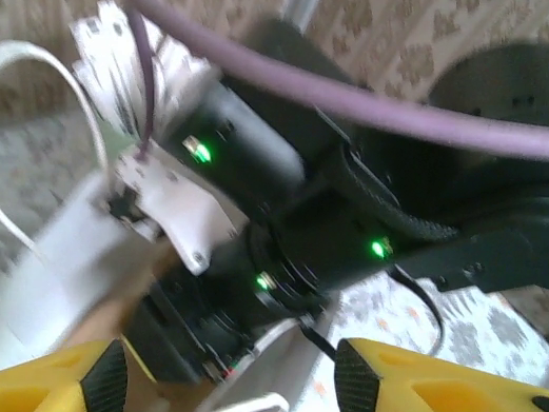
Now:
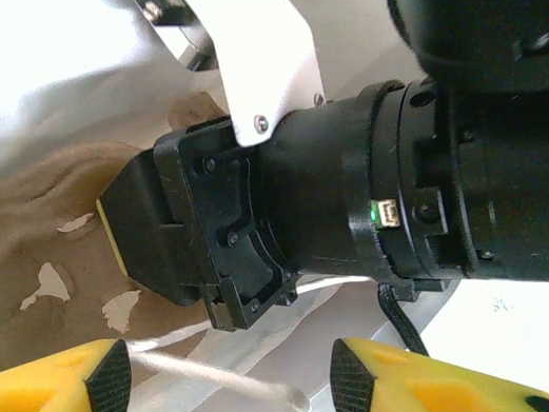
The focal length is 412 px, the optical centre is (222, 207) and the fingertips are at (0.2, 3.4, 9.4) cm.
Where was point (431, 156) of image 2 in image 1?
[272, 247]
